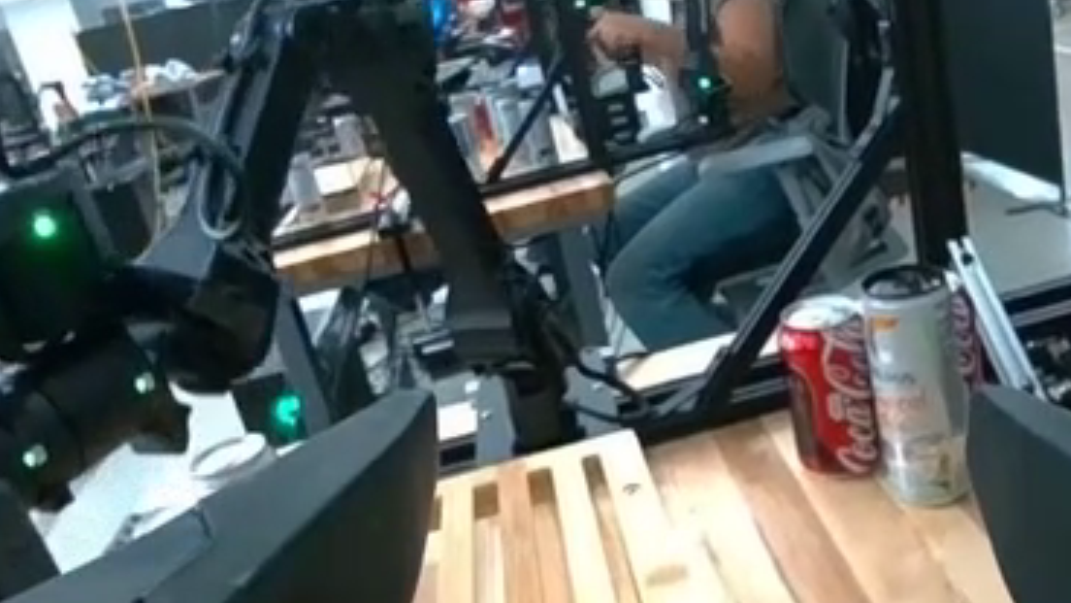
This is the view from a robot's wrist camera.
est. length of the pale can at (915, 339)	7in.
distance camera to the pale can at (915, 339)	24in.
